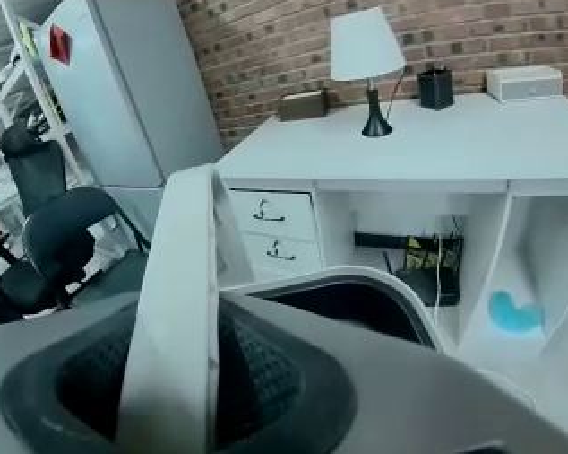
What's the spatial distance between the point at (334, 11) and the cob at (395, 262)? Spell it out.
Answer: not found
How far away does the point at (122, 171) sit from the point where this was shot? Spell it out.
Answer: one hundred three centimetres
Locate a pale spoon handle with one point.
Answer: no pale spoon handle in this image
